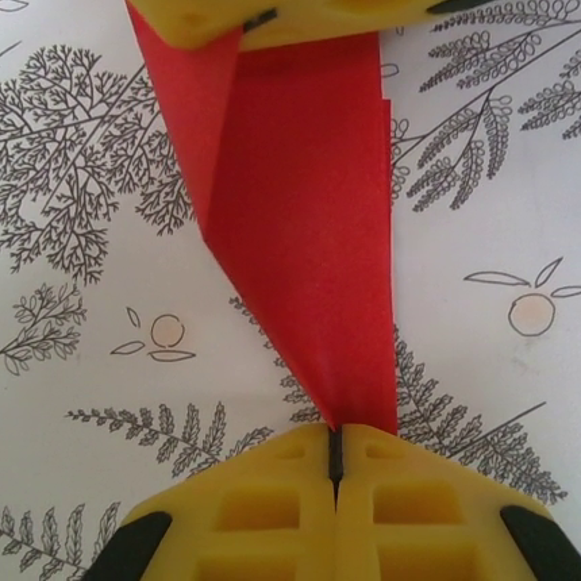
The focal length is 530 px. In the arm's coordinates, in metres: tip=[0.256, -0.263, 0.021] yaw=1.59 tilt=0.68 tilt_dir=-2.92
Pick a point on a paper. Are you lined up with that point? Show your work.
Paper: pixel (295, 216)
Spot straight below the gripper: (342, 444)
Error right in the picture ≈ -0.008 m
Error up in the picture ≈ 0.044 m
Picture right, in the arm's axes = (cos(yaw), sin(yaw)) = (cos(1.59), sin(1.59)) = (-0.019, 1.000)
Picture up, in the arm's axes = (-sin(yaw), cos(yaw)) = (-1.000, -0.019)
Move = error right × picture right + error up × picture up = -0.008 × (-0.019, 1.000) + 0.044 × (-1.000, -0.019) = (-0.044, -0.009) m
Goal = tip + move = (0.256, -0.263) + (-0.044, -0.009) = (0.212, -0.272) m
Length of the move = √((-0.044)² + (-0.009)²) = 0.045 m
Lined up (within 0.02 m)? 0.045 ≥ 0.02, so no
